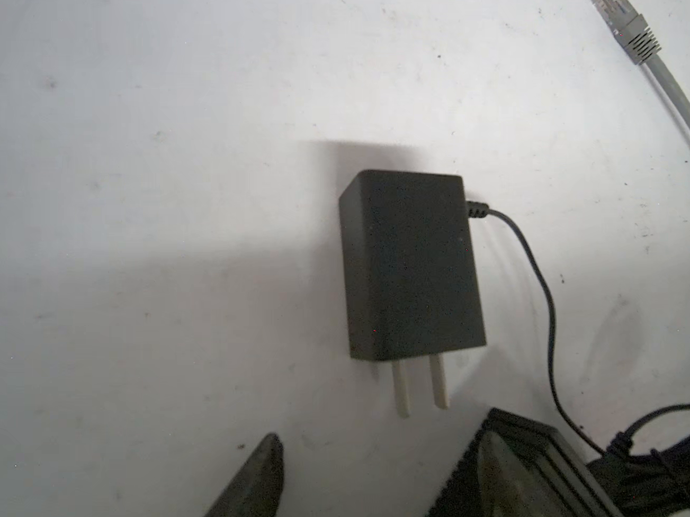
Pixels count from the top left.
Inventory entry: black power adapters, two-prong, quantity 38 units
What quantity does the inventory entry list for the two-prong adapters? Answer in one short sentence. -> The entry lists 38 units.
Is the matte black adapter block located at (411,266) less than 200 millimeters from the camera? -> Yes
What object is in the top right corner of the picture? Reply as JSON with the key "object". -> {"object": "grey network cable with a clear plug"}
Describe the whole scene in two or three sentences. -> A black power adapter with two flat prongs and a thin black cord lies on a white, lightly speckled surface. Part of a grey network cable shows at the top right, and a black ridged object and some black cable sit at the bottom right. Two dark gripper fingertips reach in from the bottom edge.
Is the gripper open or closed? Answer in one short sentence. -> The gripper is open.
